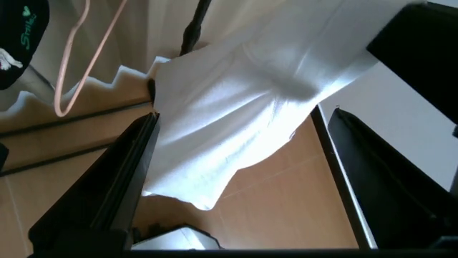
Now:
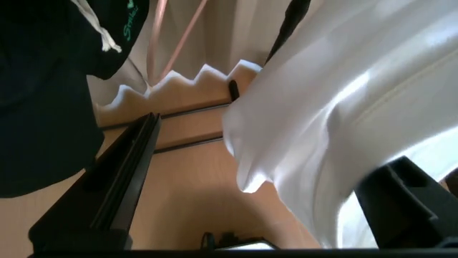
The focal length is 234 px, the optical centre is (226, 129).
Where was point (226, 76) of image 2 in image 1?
[145, 74]
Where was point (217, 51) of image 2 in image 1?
[133, 53]
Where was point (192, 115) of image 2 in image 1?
[111, 116]
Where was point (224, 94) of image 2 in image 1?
[143, 92]
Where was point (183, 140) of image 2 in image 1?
[102, 141]
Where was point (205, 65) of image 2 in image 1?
[122, 66]
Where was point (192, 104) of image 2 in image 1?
[110, 105]
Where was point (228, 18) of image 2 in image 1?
[141, 25]
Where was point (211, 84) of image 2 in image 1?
[130, 84]
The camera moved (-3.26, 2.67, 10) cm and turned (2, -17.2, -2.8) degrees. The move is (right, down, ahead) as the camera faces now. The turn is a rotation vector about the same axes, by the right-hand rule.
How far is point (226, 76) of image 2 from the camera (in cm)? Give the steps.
In image 1: (145, 74)
Lens distortion: small
With the camera's turn undone = (145, 74) rotated by (-2, 17.2, 2.8) degrees = (221, 83)
Parallax in y = 83 - 76 = 7 px, too small to triangulate
Depth by eye ≈ 125.2 cm
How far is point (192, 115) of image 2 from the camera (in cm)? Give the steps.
In image 1: (111, 116)
Lens distortion: small
With the camera's turn undone = (111, 116) rotated by (-2, 17.2, 2.8) degrees = (190, 122)
Parallax in y = 122 - 115 = 7 px, too small to triangulate
Depth by eye ≈ 119.6 cm
